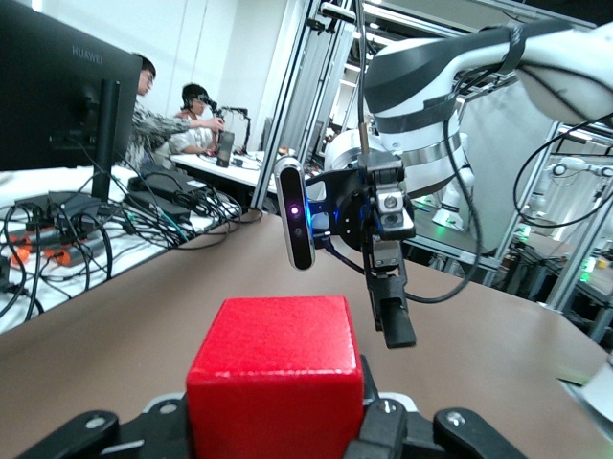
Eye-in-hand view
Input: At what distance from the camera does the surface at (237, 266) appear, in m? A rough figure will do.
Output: 0.87m.
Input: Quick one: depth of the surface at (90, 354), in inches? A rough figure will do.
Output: 19in, roughly.
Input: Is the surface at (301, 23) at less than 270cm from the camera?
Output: yes
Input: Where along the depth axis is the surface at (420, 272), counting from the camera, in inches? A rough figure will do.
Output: Somewhere near 49in.
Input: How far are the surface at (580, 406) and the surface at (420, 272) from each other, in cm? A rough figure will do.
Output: ~60cm
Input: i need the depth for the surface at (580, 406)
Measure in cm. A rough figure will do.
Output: I'd estimate 69cm.
